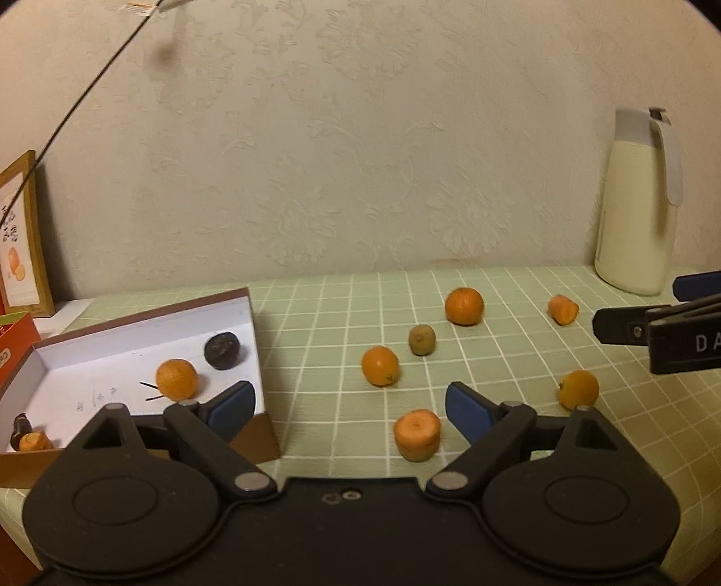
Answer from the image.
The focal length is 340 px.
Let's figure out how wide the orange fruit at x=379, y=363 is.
31 millimeters.
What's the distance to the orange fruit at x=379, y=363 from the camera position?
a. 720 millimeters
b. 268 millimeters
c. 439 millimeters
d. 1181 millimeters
b. 268 millimeters
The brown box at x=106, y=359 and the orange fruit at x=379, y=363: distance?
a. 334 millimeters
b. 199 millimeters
a. 334 millimeters
